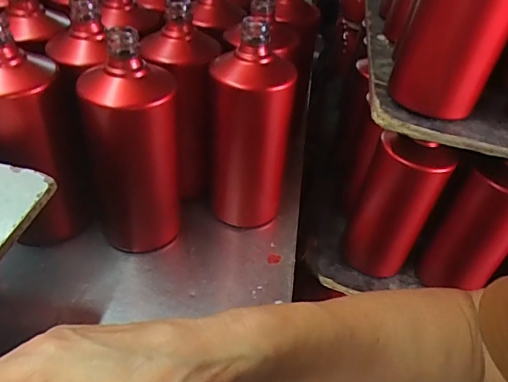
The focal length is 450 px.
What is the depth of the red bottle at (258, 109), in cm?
43.5
